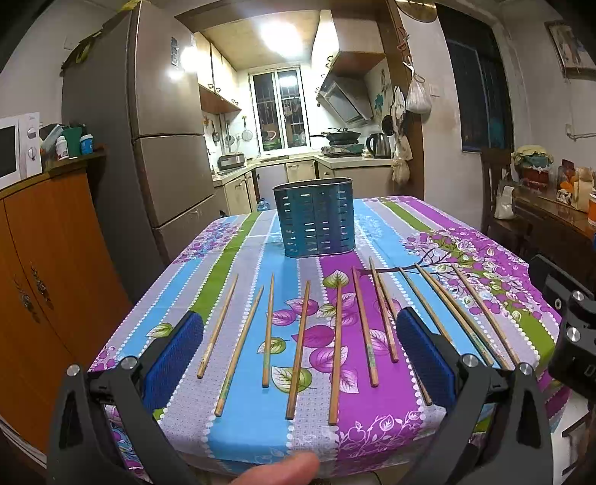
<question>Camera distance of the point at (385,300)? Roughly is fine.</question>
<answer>31 centimeters</answer>
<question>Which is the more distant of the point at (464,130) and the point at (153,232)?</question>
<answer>The point at (464,130)</answer>
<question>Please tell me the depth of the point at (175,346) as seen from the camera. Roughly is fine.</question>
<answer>8 centimeters</answer>
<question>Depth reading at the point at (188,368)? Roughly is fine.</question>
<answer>23 centimeters</answer>
